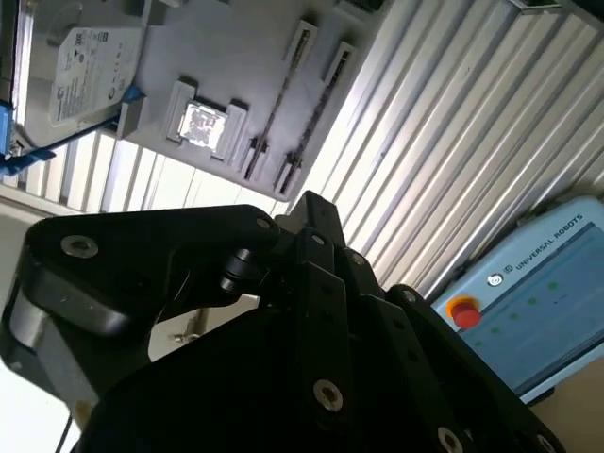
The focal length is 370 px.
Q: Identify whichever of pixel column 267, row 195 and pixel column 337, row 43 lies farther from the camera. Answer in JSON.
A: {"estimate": "pixel column 267, row 195"}
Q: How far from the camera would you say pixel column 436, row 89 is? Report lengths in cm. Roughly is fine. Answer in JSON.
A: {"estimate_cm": 34}
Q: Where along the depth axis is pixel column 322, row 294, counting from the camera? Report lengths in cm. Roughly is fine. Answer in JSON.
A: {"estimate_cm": 9}
